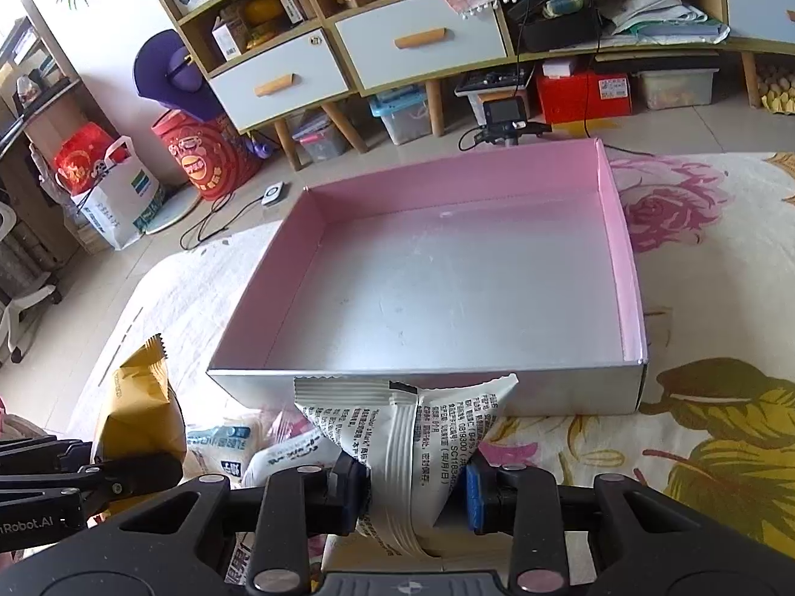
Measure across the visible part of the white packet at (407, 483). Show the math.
Physical size ~ 4.8 cm
Opposite edges: (405, 386), (409, 555)
Apparent size = sqrt((409 - 405)**2 + (555 - 386)**2) = 169 px
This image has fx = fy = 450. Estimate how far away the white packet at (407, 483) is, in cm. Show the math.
Distance = focal length * physical size / apparent size = 450 * 4.8 / 169 = 12.8 cm
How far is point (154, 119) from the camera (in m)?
1.353
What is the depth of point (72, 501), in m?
0.125
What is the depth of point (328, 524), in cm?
9.4
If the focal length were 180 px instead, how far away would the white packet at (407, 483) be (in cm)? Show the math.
Distance = focal length * physical size / apparent size = 180 * 4.8 / 169 = 5.1 cm
